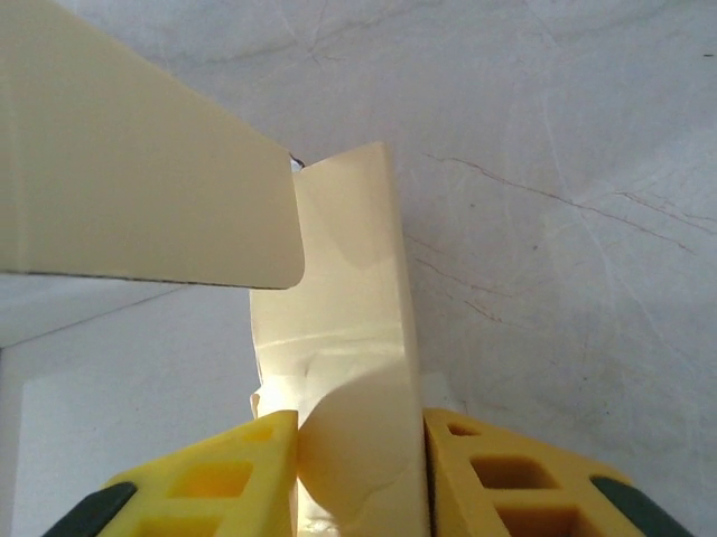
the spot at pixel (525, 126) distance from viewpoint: 0.125m
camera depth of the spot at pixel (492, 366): 0.116m
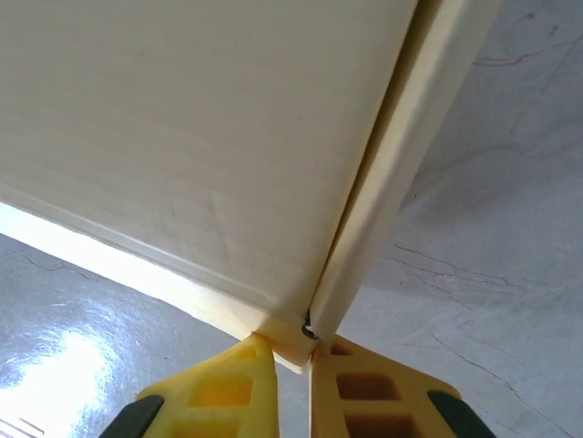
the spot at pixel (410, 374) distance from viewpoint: 0.069m
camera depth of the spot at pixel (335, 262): 0.075m
